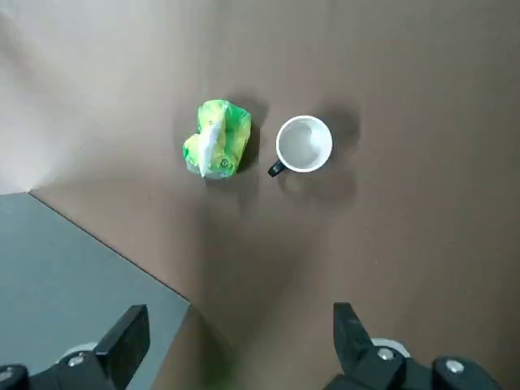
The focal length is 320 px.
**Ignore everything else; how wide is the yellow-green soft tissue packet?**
~8.8 centimeters

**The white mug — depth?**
~61.2 centimeters

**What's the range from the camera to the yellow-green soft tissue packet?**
~53.9 centimeters

